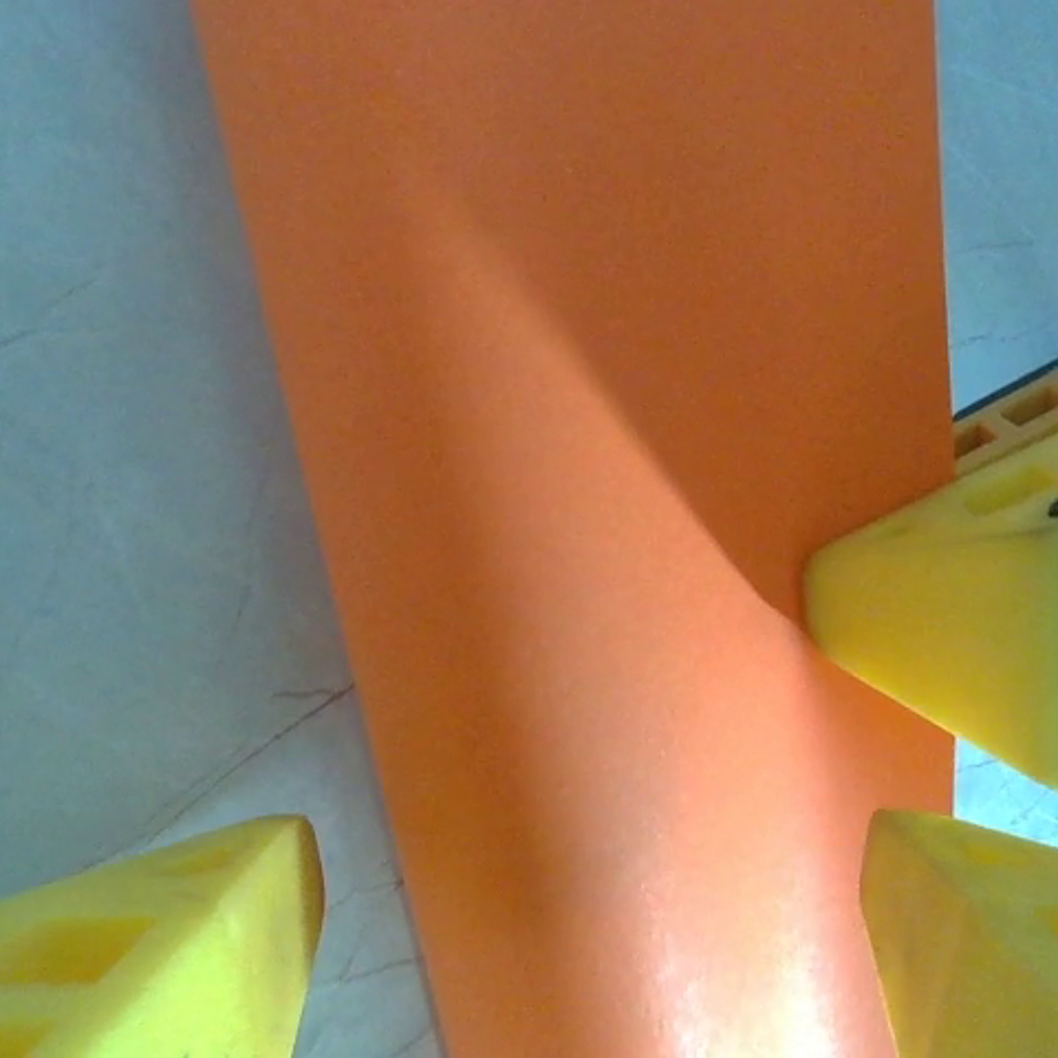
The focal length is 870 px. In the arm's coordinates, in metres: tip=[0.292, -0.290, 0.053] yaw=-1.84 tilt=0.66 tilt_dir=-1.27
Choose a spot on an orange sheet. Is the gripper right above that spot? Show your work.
Orange sheet: at (602, 263)
Where the gripper would land: (508, 799)
Offset right in the picture ≈ 0.010 m
Offset up in the picture ≈ 0.065 m
Picture right, in the arm's axes = (cos(yaw), sin(yaw)) = (cos(-1.84), sin(-1.84)) = (-0.266, -0.964)
Picture up, in the arm's axes = (-sin(yaw), cos(yaw)) = (0.964, -0.266)
Move = offset right × picture right + offset up × picture up = 0.010 × (-0.266, -0.964) + 0.065 × (0.964, -0.266) = (0.060, -0.027) m
Target = tip + move = (0.292, -0.290) + (0.060, -0.027) = (0.352, -0.317) m
Distance to move = √(0.060² + (-0.027)²) = 0.066 m
Lined up (within 0.02 m)? 0.066 ≥ 0.02, so no
